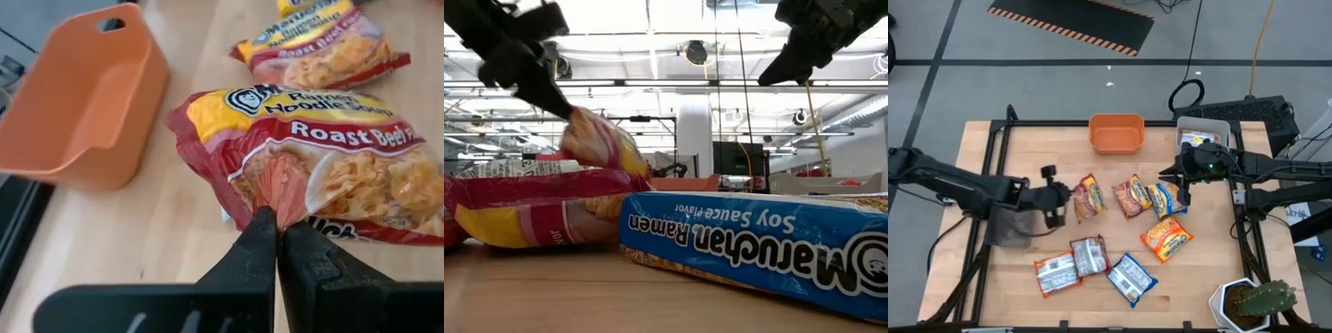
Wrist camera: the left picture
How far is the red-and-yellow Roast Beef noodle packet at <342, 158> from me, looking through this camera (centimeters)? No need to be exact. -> 12
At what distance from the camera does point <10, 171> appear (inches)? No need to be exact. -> 12
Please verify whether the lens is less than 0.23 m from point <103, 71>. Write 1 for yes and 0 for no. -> 0
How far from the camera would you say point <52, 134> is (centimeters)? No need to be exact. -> 38
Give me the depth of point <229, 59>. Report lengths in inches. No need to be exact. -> 14
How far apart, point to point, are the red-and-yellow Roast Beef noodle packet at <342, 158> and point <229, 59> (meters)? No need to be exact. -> 0.27
